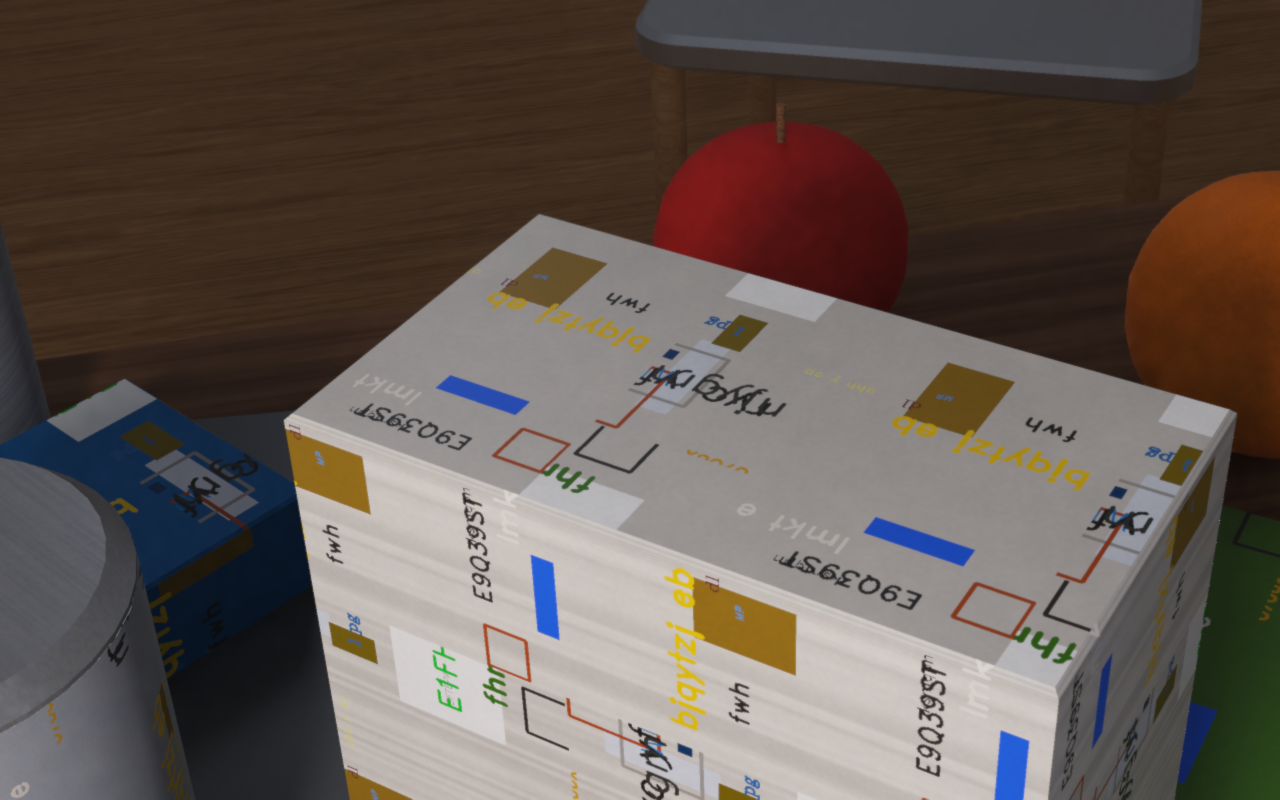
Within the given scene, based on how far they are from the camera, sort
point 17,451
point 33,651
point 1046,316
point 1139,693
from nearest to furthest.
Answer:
1. point 1139,693
2. point 33,651
3. point 17,451
4. point 1046,316

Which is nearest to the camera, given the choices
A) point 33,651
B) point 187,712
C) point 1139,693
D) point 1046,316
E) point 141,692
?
point 1139,693

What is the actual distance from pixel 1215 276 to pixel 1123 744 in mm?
253

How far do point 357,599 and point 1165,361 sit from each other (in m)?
0.277

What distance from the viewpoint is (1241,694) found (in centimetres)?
42.1

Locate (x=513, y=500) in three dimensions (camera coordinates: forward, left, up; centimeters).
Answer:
(23.7, 1.5, -1.2)

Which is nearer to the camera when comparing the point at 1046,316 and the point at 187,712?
the point at 187,712

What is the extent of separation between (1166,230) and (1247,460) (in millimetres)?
63

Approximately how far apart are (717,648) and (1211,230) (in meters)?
0.286

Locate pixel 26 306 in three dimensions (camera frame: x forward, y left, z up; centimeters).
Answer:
(217.4, 65.7, 10.0)

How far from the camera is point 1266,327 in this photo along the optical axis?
0.466 m

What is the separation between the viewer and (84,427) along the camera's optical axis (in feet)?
1.601

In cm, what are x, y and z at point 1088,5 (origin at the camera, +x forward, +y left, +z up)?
(161.2, -35.6, 31.3)

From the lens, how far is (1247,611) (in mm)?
442

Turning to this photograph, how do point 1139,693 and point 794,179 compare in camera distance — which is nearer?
point 1139,693

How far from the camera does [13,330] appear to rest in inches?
19.29

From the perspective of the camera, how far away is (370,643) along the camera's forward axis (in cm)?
26.8

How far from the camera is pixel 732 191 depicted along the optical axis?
1.673 feet

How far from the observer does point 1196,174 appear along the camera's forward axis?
2.307m

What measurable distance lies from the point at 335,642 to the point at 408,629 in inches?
0.61

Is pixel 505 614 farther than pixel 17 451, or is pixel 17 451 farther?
pixel 17 451

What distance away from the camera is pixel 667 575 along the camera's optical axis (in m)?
0.229

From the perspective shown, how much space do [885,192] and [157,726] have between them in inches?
10.23
